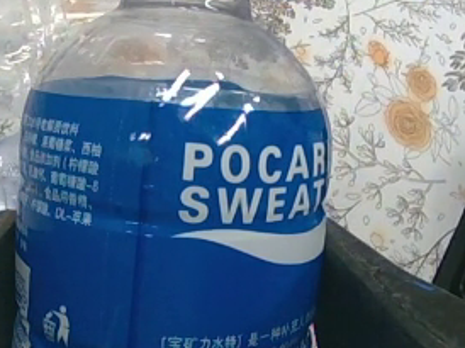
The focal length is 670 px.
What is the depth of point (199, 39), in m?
0.113
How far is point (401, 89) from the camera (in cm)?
47.6
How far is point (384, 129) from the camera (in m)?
0.455
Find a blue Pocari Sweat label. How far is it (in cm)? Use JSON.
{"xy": [168, 296], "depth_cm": 10.6}
